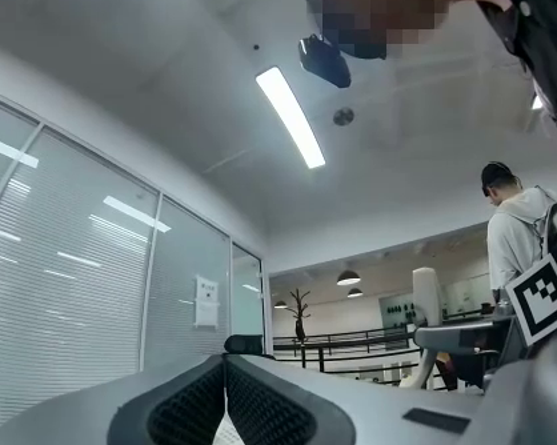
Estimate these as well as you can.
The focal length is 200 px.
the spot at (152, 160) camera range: 159.5 cm.
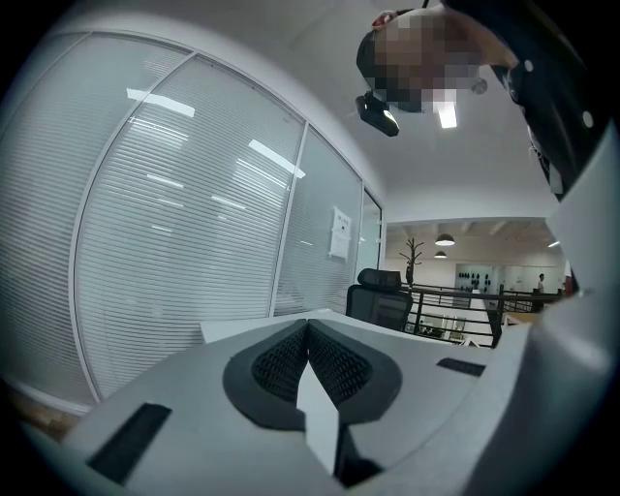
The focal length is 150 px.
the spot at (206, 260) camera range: 64.0 cm.
